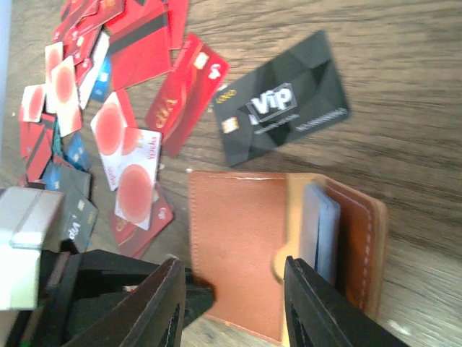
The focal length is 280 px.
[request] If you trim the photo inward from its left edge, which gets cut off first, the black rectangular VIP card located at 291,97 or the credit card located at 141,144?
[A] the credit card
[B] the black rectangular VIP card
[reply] [A]
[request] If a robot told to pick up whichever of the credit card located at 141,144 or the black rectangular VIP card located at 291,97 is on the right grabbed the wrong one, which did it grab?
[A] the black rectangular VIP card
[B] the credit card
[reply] [B]
